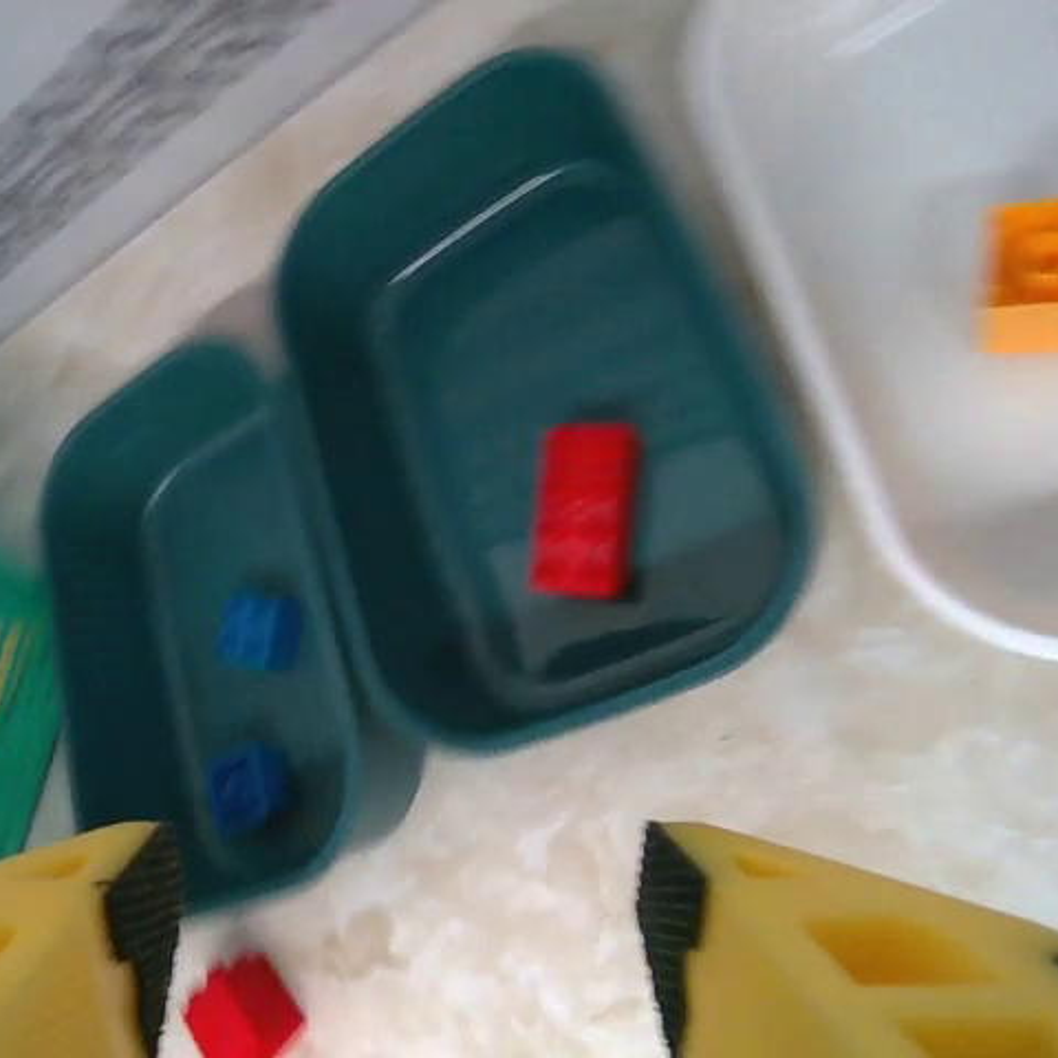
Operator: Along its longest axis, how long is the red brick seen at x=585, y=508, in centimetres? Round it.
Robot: Roughly 7 cm at its longest.
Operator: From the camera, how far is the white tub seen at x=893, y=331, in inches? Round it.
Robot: Looks like 11 in.
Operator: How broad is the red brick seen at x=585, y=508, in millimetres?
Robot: It measures about 38 mm.
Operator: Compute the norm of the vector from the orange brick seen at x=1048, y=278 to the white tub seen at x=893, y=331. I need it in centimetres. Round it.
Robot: About 6 cm.
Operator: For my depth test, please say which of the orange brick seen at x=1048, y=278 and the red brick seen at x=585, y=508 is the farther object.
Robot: The red brick is deeper.
